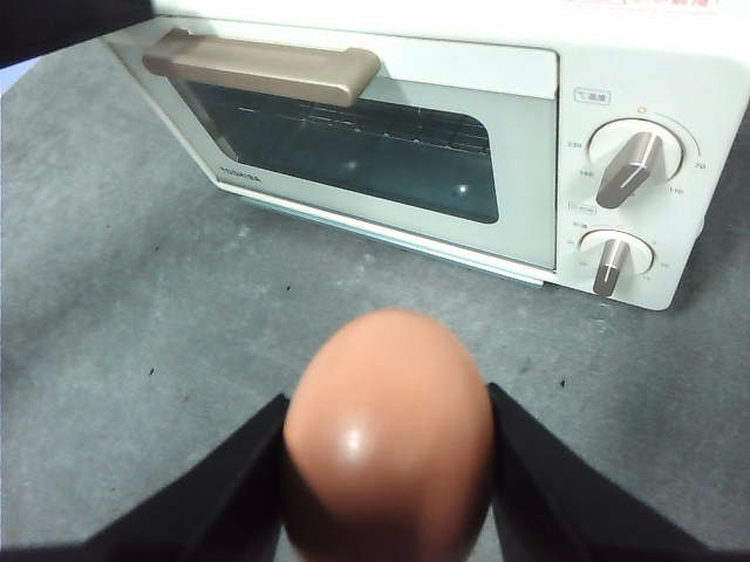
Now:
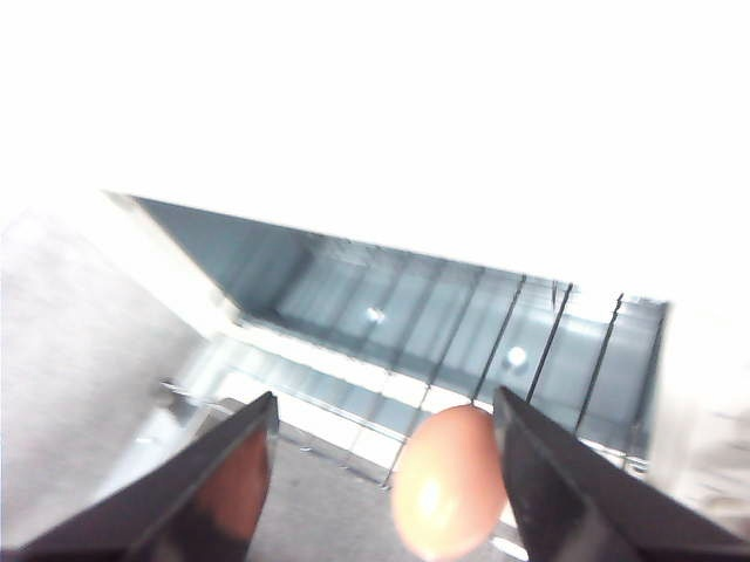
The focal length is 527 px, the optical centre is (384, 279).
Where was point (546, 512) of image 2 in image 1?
on the gripper
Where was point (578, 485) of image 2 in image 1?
on the gripper
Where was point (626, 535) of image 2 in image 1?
on the gripper
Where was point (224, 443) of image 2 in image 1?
on the gripper
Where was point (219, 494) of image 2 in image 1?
on the gripper
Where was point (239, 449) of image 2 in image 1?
on the gripper
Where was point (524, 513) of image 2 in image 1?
on the gripper
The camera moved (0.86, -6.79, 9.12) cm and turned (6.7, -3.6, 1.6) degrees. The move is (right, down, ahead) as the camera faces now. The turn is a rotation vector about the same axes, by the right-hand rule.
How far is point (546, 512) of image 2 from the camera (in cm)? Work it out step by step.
In image 1: it moves with the camera, so can't triangulate
Estimated depth ≈ 9.1 cm
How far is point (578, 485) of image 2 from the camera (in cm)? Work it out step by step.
In image 1: it moves with the camera, so can't triangulate
Estimated depth ≈ 8.0 cm
